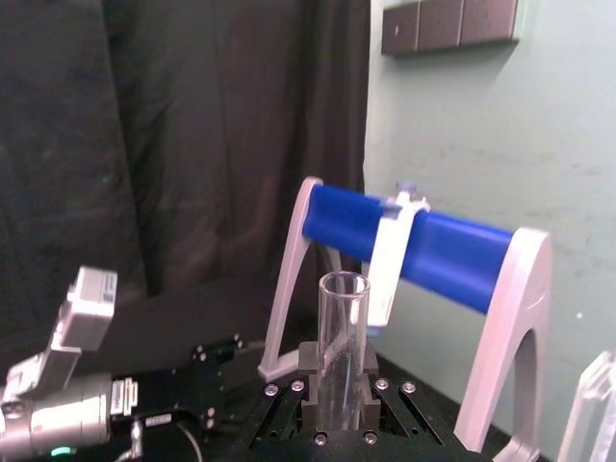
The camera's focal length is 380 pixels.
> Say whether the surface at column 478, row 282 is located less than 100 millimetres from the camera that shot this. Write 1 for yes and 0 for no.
0
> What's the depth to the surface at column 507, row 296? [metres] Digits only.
0.282
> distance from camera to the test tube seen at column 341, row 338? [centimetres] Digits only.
13.1
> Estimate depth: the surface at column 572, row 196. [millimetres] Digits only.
596
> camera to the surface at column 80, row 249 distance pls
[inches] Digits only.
25.7
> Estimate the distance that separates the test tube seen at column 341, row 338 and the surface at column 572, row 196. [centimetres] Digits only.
62.6
